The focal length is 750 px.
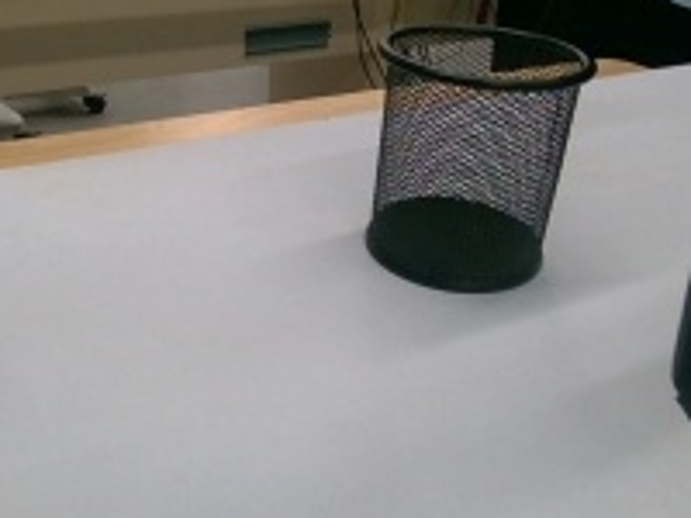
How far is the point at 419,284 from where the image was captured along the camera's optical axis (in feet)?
1.113

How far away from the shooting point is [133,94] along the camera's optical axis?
2230 mm

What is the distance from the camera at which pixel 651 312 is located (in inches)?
13.34

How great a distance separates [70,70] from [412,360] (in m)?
1.316

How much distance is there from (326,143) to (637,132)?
0.215m

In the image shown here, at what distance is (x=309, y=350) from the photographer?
29.0 centimetres

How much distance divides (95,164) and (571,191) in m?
0.273

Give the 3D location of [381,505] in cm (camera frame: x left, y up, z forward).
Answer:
(-1.0, -7.3, 23.0)

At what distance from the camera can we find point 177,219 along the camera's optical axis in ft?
1.222

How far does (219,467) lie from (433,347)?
0.340ft

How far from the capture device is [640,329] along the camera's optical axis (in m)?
0.326

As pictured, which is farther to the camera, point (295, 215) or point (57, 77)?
point (57, 77)

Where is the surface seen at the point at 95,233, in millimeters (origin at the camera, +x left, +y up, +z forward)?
(122, 12, 353)

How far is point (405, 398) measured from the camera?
0.896 feet

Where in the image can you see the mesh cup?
[471,157]

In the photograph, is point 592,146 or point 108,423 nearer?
point 108,423

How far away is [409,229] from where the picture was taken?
1.097 feet

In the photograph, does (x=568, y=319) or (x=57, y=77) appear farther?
(x=57, y=77)
